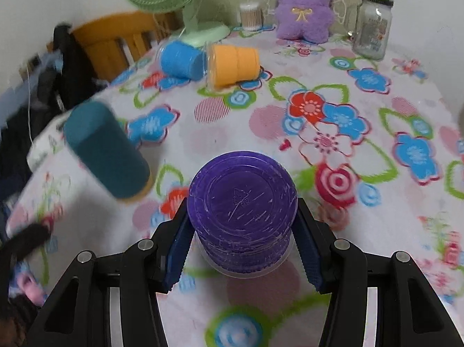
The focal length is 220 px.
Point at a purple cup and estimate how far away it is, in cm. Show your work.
Pixel: (243, 213)
Opposite edges: (196, 235), (296, 190)
Span in pixels = sqrt((296 - 196)**2 + (235 - 190)**2) = 110 px
Actual span ~ 4.9 cm
Depth = focal length * actual span / span in pixels = 220 * 4.9 / 110 = 9.8 cm
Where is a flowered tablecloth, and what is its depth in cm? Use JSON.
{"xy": [350, 126], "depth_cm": 24.9}
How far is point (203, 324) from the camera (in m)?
0.128
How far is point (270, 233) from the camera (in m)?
0.084
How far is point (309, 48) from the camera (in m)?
0.408
